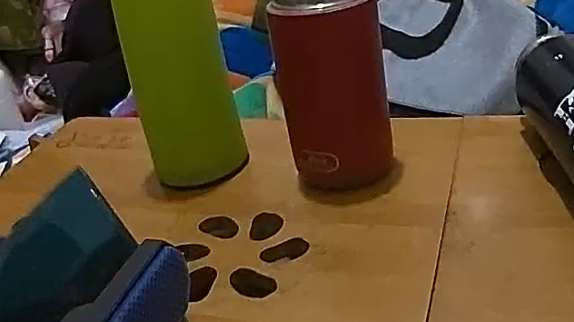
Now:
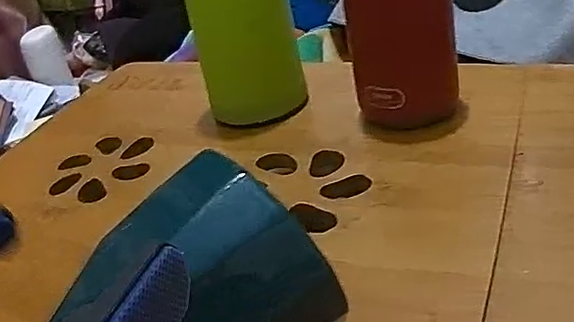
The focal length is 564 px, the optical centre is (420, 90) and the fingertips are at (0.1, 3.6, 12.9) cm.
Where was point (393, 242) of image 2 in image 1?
[331, 307]
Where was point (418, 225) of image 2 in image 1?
[354, 289]
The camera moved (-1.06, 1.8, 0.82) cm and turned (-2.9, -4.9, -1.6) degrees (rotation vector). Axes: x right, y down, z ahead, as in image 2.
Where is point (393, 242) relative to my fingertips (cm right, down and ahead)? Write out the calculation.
Same point in image 1: (331, 307)
Lens distortion: too large to triangulate
Depth by eye ~ 23.3 cm
Right of the camera ~ -1.1 cm
Down from the camera ~ 6.5 cm
Offset = (right, down, depth) - fingertips = (-1.1, 6.5, 23.3) - (0.1, 3.6, 12.9) = (-1.2, 2.9, 10.4) cm
Between the fingers? no
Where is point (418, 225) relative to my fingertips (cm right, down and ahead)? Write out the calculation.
Same point in image 1: (354, 289)
Lens distortion: too large to triangulate
Depth by eye ~ 24.2 cm
Right of the camera = (x - centre x) * depth / focal length = (418 - 420) * 24.2 / 564 = -0.1 cm
Down from the camera = (y - centre y) * depth / focal length = (225 - 90) * 24.2 / 564 = 5.8 cm
Offset = (right, down, depth) - fingertips = (-0.1, 5.8, 24.2) - (0.1, 3.6, 12.9) = (-0.2, 2.2, 11.3) cm
Between the fingers? no
